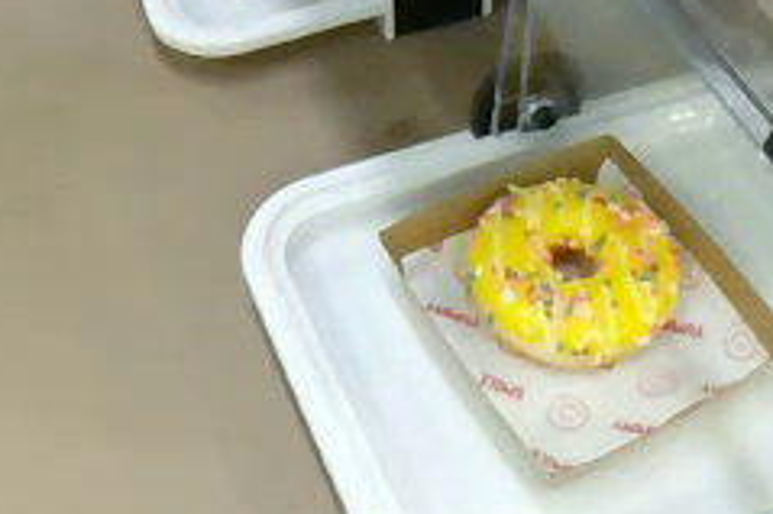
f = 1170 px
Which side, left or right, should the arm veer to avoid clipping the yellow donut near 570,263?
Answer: left
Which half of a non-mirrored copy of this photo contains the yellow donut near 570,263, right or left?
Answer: right
